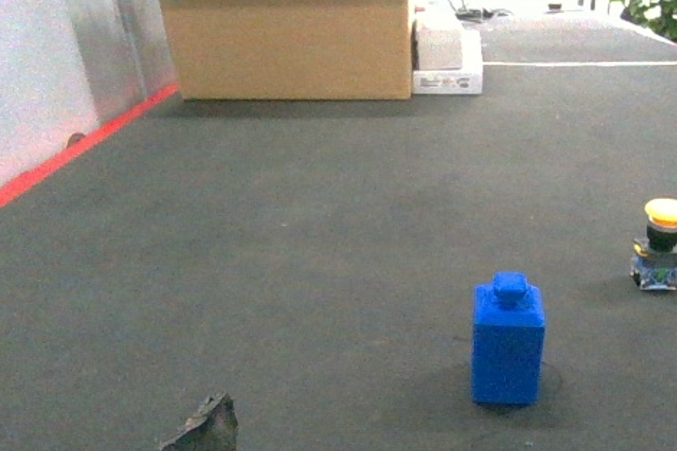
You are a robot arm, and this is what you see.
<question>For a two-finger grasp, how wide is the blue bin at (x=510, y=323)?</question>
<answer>Around 4.5 cm.</answer>
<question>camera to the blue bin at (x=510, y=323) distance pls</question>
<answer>Around 37.5 cm.</answer>
